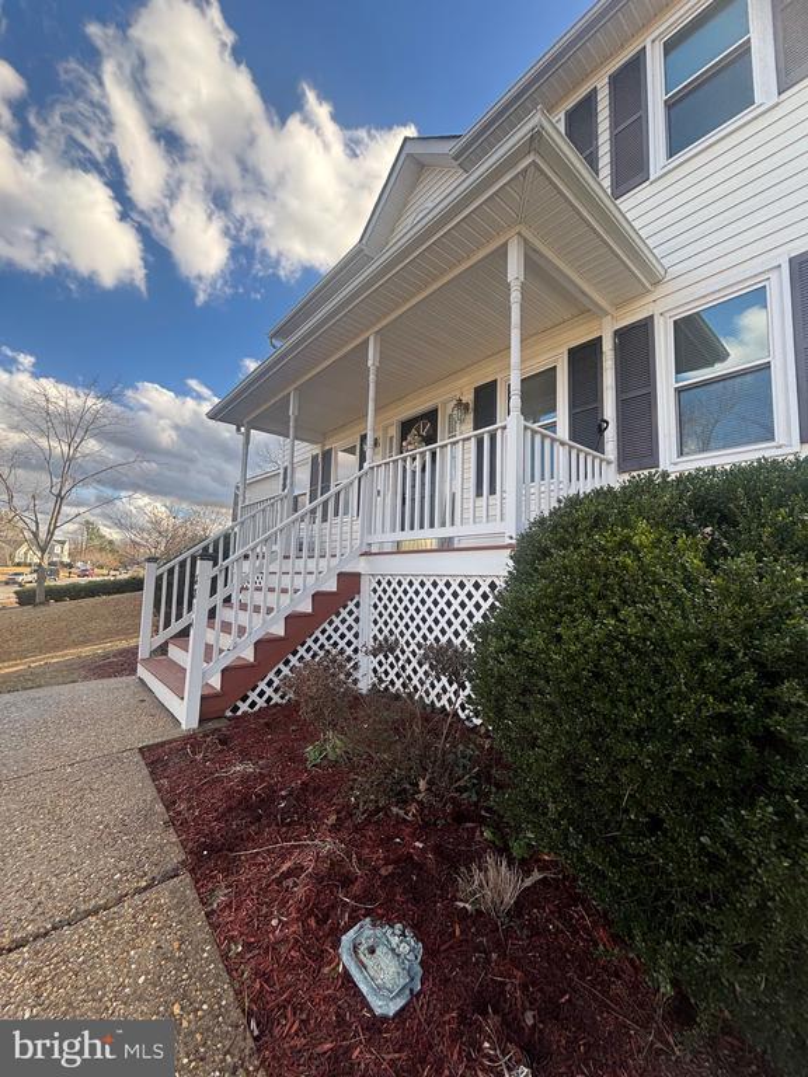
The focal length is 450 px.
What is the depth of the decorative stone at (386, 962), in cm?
156.2
